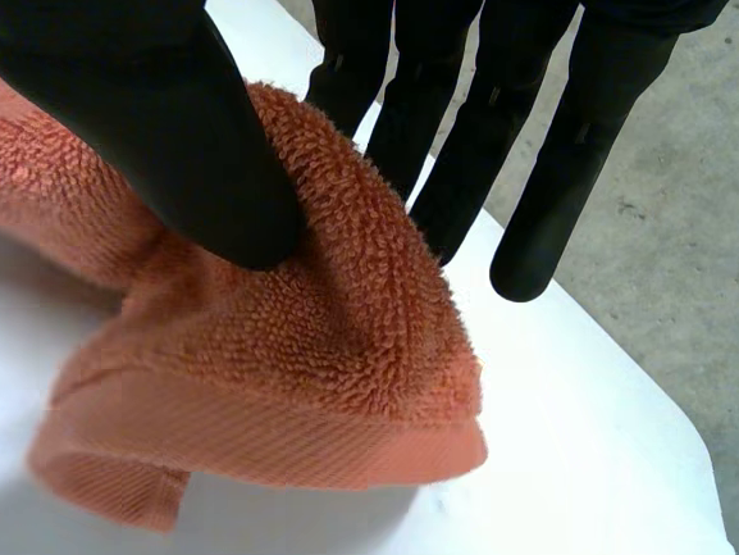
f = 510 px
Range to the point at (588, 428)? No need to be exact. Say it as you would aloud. three hundred seventy-two millimetres
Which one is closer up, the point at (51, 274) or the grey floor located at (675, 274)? the point at (51, 274)
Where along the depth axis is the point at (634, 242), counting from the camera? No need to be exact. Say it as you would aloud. five hundred twenty-seven millimetres
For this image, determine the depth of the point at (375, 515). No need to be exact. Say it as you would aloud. two hundred one millimetres
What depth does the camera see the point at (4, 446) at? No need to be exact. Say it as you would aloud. one hundred thirty-eight millimetres
